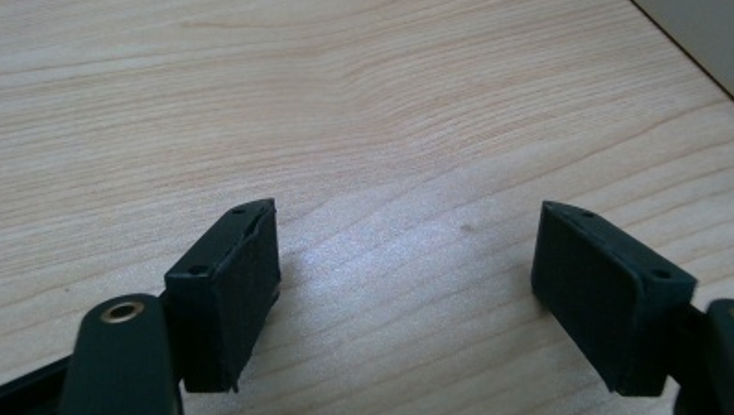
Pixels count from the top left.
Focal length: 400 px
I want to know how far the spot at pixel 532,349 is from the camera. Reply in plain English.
About 3.9 inches.
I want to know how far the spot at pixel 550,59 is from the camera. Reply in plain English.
About 5.8 inches.
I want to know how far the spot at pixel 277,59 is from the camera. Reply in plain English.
About 5.8 inches.
